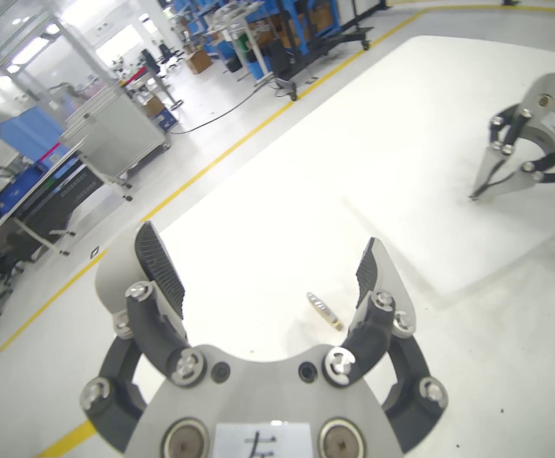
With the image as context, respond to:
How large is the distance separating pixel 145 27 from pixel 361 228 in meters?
7.689

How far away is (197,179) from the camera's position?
6.510 ft

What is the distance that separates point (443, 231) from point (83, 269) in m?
2.768

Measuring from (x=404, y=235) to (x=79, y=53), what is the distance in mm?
3330

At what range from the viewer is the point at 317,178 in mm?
369

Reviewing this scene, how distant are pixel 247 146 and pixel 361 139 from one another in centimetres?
173.0

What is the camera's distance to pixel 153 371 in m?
0.295

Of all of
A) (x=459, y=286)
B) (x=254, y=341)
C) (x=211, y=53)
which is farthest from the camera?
(x=211, y=53)

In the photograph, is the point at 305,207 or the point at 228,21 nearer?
the point at 305,207

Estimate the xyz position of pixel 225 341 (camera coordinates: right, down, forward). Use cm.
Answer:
(-6.0, 15.4, 28.0)

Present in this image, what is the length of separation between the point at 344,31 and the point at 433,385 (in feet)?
11.195

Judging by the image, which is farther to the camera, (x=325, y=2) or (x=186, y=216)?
(x=325, y=2)

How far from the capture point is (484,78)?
339 millimetres

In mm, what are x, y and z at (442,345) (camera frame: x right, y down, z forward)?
(170, 116, 193)

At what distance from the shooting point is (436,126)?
32.7 cm

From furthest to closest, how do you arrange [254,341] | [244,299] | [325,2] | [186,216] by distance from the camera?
[325,2] → [186,216] → [244,299] → [254,341]

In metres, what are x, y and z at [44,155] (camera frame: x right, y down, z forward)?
(-2.542, -0.821, 2.148)

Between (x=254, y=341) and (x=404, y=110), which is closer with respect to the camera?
(x=254, y=341)

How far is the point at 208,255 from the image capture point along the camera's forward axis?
1.225 ft

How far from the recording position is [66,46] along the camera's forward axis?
1900 mm

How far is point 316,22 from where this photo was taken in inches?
89.23

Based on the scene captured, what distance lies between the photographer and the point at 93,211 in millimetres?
2729

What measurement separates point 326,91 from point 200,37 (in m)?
5.221
